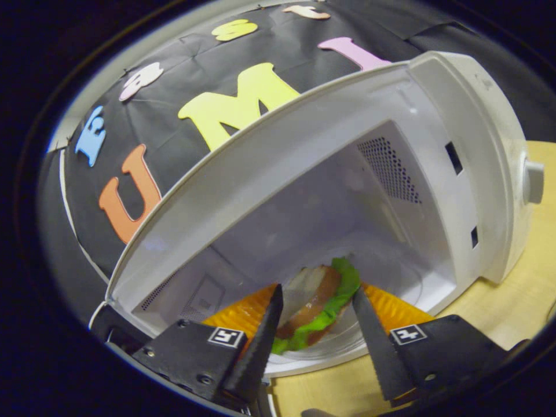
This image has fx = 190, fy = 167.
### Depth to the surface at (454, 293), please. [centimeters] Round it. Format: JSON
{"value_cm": 10}

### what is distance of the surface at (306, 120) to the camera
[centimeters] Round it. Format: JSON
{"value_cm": 7}

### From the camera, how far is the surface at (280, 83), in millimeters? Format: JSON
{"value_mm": 451}

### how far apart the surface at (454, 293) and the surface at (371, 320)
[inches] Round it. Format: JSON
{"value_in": 5}

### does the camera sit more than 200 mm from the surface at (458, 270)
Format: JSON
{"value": false}

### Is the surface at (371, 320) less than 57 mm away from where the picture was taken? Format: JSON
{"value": false}

